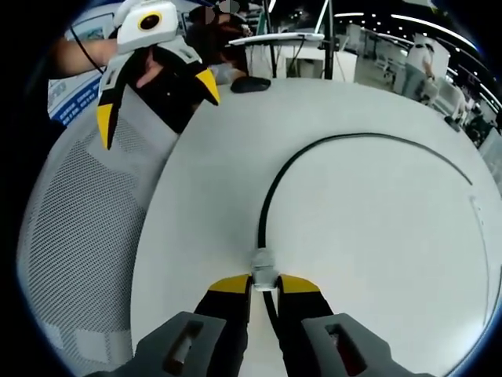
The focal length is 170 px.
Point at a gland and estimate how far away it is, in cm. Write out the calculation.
Pixel: (264, 271)
Endpoints: (251, 270), (276, 268)
Size in pixels = √((276 - 251)² + (270 - 268)²) = 25 px
Actual size ≈ 1.7 cm
Distance = focal length × actual size / size in pixels = 170 × 1.7 / 25 = 11.6 cm
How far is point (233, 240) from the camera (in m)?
0.148
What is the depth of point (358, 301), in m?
0.100
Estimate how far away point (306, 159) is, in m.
0.196
